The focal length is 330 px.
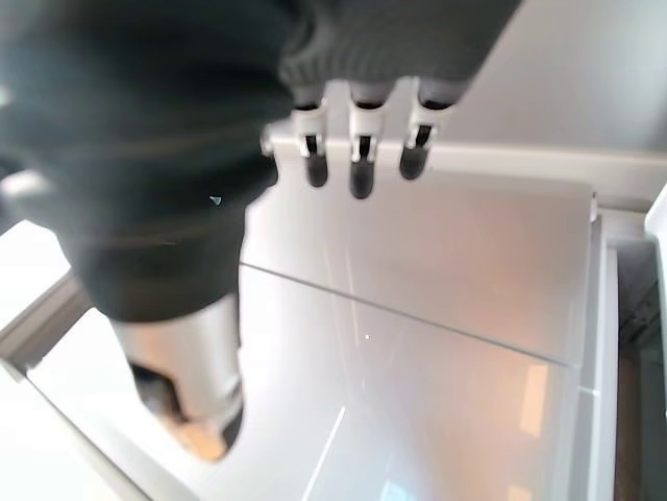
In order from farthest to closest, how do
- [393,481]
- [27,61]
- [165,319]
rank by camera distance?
[393,481], [165,319], [27,61]

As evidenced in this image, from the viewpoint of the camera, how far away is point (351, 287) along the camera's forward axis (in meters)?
0.73

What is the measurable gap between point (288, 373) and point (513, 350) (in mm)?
406

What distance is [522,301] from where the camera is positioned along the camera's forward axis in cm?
64.8

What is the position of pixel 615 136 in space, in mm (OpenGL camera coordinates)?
(681, 297, -751)

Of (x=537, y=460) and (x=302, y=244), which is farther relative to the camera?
(x=302, y=244)

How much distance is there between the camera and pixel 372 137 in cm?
16.3

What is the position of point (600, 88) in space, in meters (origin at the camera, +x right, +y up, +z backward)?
(0.610, 0.384, -0.707)

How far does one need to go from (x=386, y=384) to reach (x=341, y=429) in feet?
0.35

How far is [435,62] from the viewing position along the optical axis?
7.3 centimetres

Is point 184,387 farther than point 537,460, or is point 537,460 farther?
point 537,460

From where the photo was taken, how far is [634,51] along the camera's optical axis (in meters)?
0.64

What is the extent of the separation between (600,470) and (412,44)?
2.149ft

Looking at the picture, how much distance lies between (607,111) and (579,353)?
55.3cm

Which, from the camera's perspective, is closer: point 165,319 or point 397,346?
point 165,319

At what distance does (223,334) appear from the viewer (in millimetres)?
84

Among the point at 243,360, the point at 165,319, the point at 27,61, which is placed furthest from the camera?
the point at 243,360

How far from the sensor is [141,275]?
6.6 centimetres

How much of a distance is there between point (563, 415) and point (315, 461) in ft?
1.28

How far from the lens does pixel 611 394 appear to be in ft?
1.77

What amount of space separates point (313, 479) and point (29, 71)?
0.56 metres

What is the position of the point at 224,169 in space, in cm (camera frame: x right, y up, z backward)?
(-1.7, 1.8, -6.0)

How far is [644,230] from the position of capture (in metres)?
0.75
